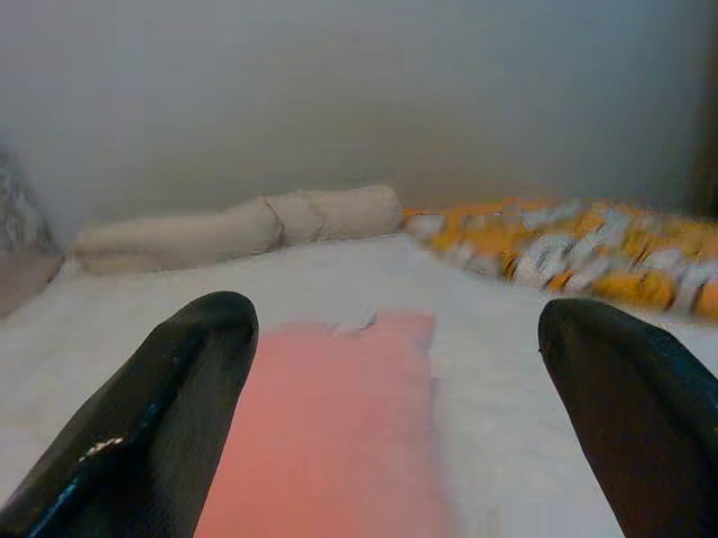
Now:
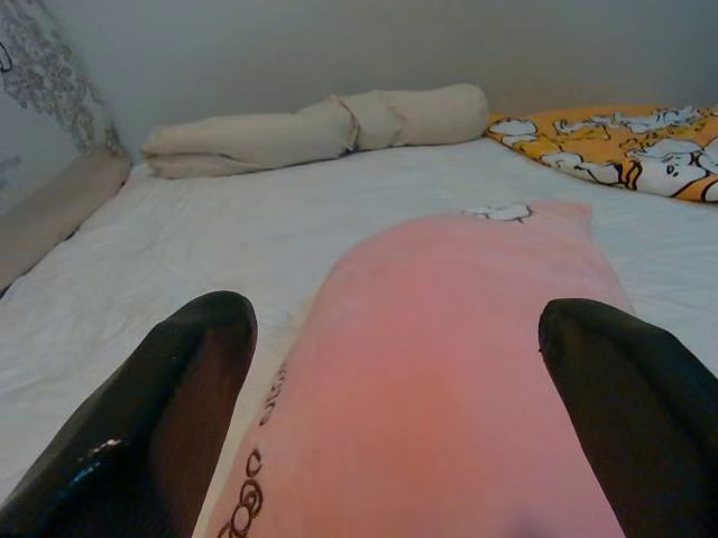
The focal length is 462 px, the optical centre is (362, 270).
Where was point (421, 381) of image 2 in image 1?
hidden
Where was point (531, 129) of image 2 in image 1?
[439, 223]
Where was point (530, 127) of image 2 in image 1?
[439, 221]
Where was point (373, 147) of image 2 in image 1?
[296, 242]
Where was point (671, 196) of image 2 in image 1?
[542, 287]
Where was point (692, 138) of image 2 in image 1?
[572, 231]
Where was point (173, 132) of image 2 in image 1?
[102, 232]
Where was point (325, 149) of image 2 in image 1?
[250, 245]
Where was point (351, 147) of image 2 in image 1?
[276, 242]
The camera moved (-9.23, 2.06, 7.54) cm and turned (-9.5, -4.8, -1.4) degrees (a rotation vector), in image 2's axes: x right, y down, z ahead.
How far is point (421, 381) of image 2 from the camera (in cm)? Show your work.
Match in image 1: hidden, so can't triangulate
Depth ~ 20.7 cm
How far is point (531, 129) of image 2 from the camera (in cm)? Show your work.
Match in image 1: (439, 223)
Lens distortion: small
With the camera's turn undone = (439, 223) rotated by (9.5, 4.8, 1.4) degrees = (485, 144)
Disparity in x = 485 - 531 = -46 px
Pixels from centre = 485 - 362 = 123 px
Depth = (focal length * move right - pixels from centre * move ahead) / disparity = (462 * (-9.23) - 123 * 7.54) / (-46) = (-4264.26 - 927.42) / (-46) = -5191.68 / (-46) = 112.9 cm
